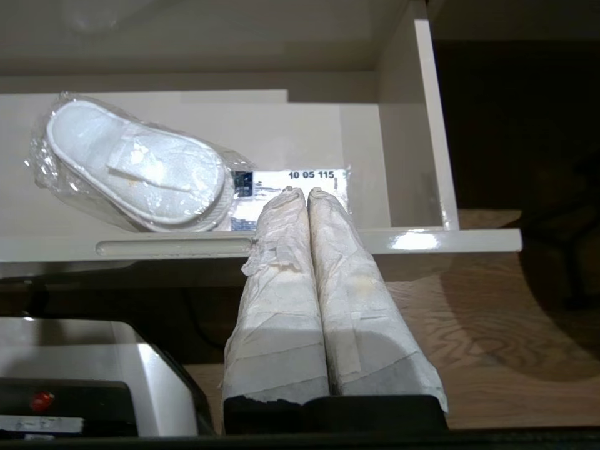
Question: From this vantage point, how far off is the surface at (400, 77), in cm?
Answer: 50.6

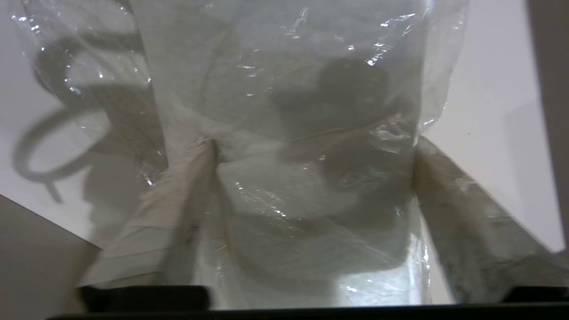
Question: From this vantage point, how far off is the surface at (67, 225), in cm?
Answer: 33.3

